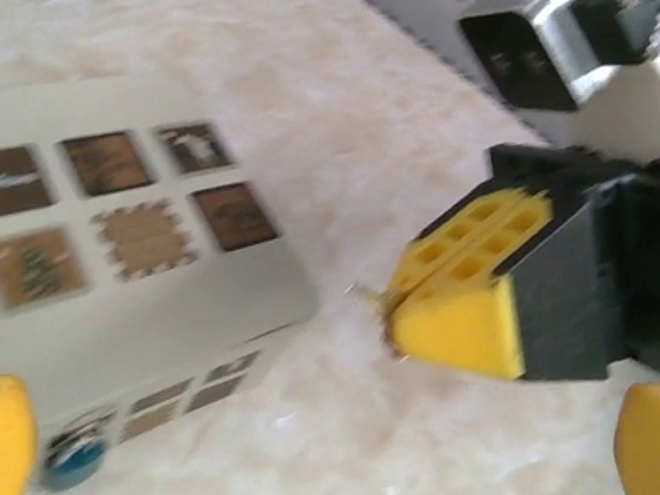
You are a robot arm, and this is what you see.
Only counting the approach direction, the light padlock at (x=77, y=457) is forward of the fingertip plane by 5.1 inches.
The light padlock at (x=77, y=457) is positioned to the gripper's left.
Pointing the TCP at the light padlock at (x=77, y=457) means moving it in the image down.
